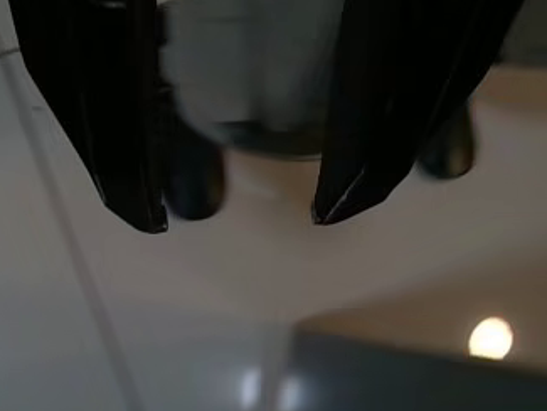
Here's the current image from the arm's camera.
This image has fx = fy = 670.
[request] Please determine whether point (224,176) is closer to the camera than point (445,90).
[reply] no
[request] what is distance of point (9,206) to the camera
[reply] Its depth is about 60 cm.
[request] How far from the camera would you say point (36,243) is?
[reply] Roughly 61 cm from the viewpoint.
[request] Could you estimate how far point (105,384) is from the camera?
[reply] Its depth is about 62 cm.
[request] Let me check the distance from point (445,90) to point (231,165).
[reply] About 58 cm apart.
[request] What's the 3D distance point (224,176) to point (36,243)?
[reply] They're about 19 cm apart.
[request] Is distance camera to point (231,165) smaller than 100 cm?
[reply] yes
